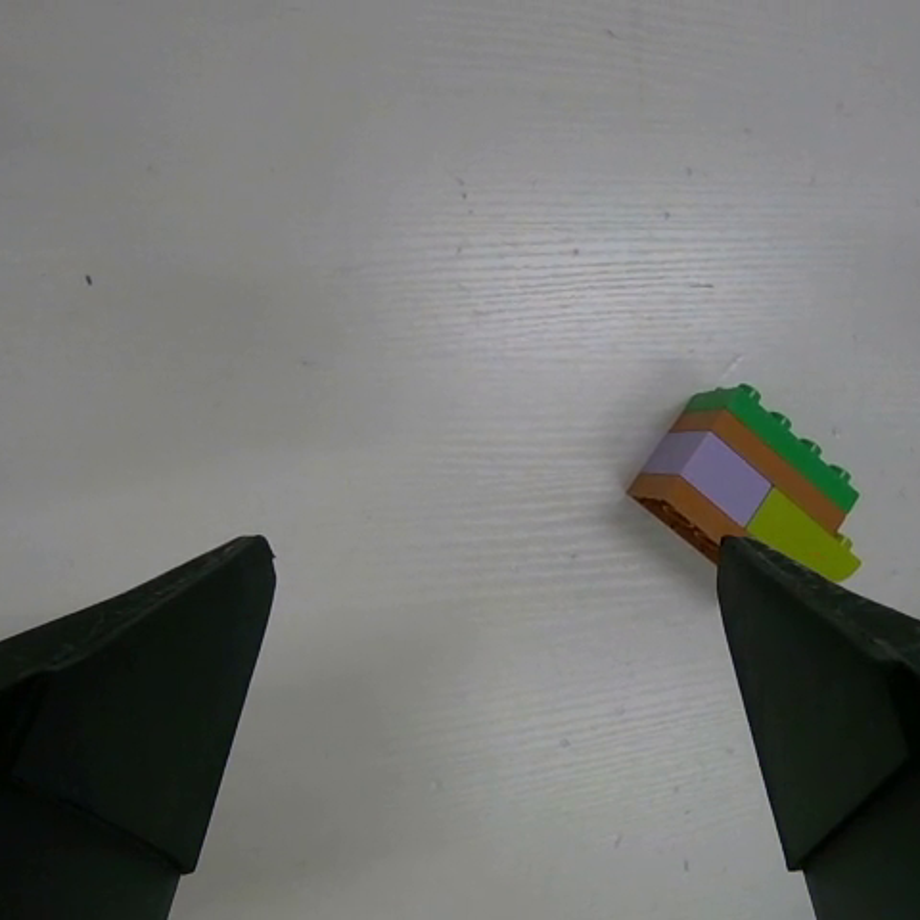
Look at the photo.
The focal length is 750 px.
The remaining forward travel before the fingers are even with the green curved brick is 4.0 inches.
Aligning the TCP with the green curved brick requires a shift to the right.
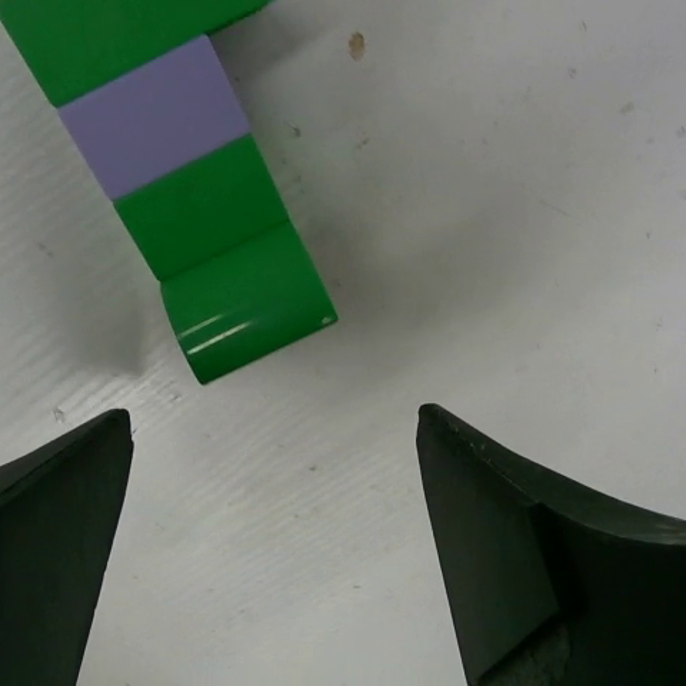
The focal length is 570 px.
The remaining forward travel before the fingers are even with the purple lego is 0.9 inches.
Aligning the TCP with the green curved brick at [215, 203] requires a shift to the left.
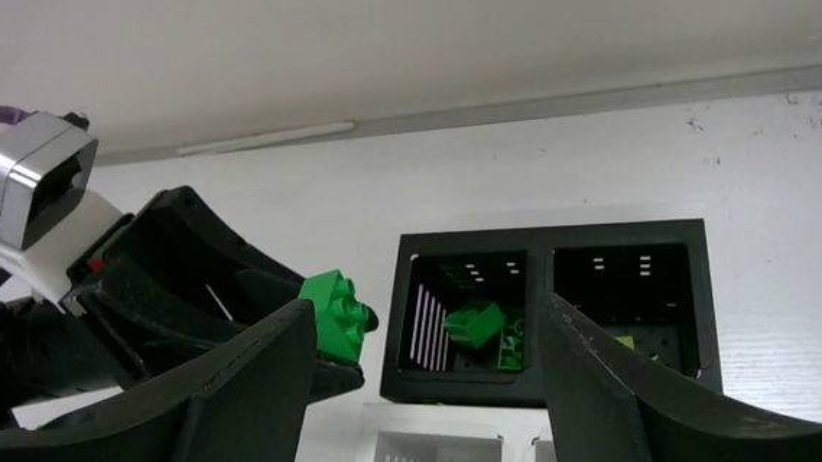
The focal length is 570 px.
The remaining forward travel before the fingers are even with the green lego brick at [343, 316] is 2.4 inches.
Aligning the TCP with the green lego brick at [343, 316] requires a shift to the left.
